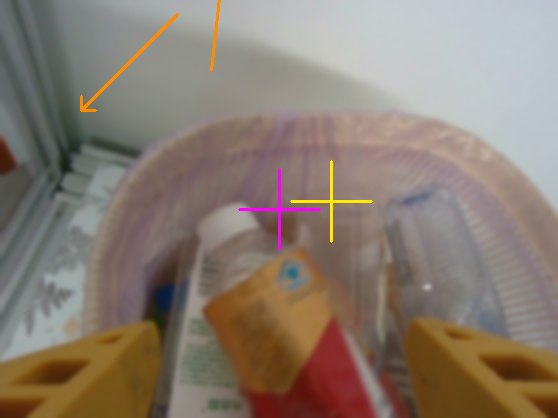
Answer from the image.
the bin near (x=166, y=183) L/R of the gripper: Left
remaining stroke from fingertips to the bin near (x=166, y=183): 6.7 centimetres
